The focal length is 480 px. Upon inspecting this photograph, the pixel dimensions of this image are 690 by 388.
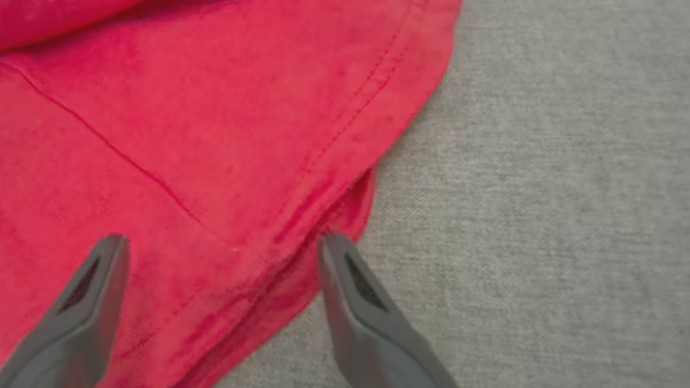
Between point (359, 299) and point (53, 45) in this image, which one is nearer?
point (359, 299)

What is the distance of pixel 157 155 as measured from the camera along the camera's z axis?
13.1 centimetres

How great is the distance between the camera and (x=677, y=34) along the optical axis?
177mm

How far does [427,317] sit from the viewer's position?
0.114m

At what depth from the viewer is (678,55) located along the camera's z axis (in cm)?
17.0

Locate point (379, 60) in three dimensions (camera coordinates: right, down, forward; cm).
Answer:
(0.9, -3.9, 14.6)

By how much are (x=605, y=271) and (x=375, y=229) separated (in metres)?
0.053

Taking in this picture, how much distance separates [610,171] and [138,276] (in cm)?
12.6

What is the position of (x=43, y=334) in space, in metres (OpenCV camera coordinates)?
(-0.051, 0.024, 0.071)

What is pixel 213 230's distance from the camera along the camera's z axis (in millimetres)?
118

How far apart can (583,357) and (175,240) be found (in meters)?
0.097

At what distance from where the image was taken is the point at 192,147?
0.133 m

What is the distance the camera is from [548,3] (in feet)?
0.622

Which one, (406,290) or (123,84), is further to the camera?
(123,84)

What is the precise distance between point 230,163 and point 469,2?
0.114 metres

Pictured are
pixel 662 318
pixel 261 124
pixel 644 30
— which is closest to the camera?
pixel 662 318

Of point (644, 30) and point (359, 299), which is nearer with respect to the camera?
point (359, 299)

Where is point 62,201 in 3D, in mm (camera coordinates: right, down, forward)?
(-81, 1, 123)

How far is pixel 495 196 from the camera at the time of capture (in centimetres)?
13.4

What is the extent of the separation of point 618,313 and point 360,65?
9.0 centimetres

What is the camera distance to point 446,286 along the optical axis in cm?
11.8

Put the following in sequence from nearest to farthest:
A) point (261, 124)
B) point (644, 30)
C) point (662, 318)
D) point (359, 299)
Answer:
1. point (359, 299)
2. point (662, 318)
3. point (261, 124)
4. point (644, 30)

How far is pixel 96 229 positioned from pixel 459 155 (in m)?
0.103
